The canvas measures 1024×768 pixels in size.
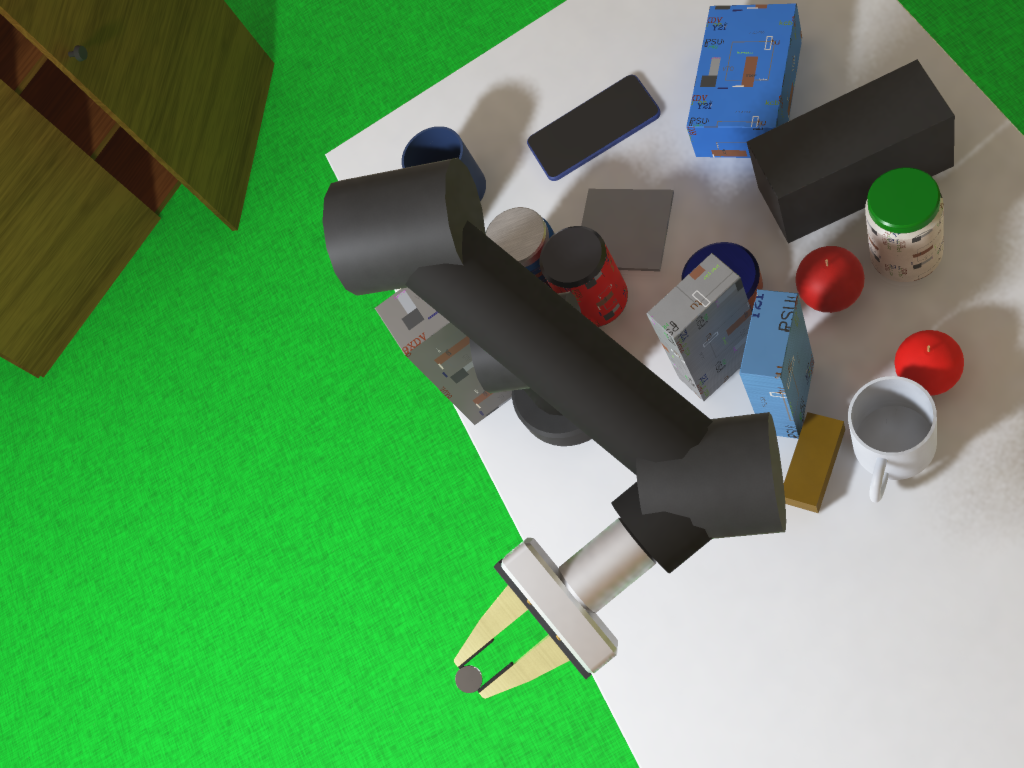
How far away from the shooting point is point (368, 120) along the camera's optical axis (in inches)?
103.96

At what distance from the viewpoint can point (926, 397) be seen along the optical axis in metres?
1.146

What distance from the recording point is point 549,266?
128.6 centimetres

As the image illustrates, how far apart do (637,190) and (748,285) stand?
0.663ft

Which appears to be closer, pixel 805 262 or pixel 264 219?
pixel 805 262

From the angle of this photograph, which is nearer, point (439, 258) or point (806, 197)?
point (439, 258)

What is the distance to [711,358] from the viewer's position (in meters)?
1.229

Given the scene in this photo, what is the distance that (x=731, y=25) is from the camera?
1384 mm

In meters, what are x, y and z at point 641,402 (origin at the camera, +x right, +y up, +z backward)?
(0.094, -0.013, -0.875)

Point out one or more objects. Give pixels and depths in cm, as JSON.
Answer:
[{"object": "coin", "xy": [468, 679], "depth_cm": 91.9}]

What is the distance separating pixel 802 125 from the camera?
4.154 feet

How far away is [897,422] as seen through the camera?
1213 millimetres

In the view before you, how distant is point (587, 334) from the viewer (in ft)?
2.903

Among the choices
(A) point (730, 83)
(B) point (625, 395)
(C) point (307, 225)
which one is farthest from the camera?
(C) point (307, 225)

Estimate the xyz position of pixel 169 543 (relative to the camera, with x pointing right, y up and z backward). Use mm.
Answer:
(-680, -317, -2392)

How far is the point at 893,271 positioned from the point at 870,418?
0.157m

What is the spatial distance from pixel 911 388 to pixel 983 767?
13.82 inches

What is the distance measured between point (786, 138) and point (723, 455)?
1.727 feet
